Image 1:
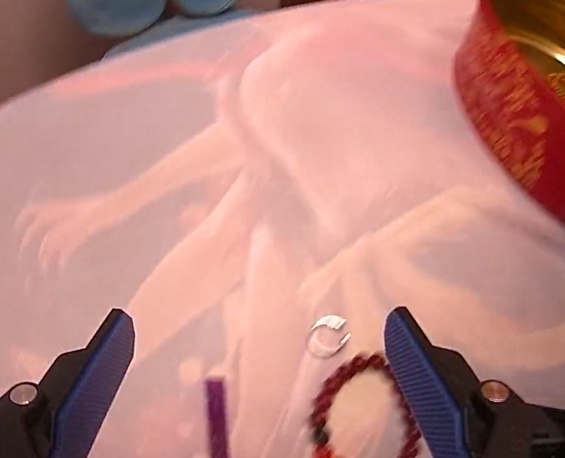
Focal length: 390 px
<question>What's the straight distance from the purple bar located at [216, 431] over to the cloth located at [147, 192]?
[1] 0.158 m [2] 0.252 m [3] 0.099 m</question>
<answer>1</answer>
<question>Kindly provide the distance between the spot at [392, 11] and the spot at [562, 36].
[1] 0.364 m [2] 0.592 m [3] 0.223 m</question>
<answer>3</answer>
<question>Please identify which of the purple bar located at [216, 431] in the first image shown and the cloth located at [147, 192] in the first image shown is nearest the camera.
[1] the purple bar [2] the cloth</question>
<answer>1</answer>
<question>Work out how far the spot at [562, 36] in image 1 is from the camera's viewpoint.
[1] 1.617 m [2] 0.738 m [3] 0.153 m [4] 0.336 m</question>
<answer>4</answer>
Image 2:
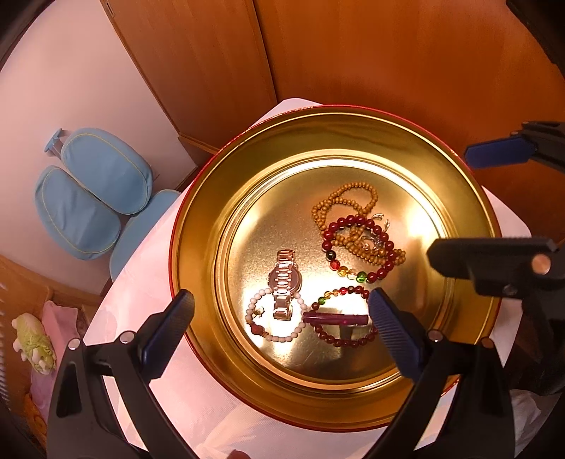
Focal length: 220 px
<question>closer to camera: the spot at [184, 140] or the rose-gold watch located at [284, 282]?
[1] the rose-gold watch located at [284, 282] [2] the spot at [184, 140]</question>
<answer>1</answer>
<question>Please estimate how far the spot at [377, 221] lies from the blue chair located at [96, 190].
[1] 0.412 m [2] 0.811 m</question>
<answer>2</answer>
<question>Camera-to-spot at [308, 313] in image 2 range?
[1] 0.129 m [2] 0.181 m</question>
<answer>2</answer>
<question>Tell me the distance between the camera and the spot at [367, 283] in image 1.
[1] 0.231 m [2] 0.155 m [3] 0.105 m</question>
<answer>1</answer>
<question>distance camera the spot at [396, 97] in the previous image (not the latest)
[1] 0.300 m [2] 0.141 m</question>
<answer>1</answer>
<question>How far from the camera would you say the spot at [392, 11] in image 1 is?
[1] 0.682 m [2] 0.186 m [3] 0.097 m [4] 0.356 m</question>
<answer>4</answer>
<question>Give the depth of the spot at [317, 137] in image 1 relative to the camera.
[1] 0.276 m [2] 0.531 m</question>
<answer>1</answer>
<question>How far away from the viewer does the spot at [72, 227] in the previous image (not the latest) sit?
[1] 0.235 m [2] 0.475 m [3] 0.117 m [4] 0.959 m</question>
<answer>1</answer>
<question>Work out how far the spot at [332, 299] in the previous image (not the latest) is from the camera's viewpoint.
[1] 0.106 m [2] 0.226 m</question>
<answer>2</answer>
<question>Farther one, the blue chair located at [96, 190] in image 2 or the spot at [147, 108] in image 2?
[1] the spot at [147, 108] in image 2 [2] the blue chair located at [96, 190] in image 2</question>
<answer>1</answer>
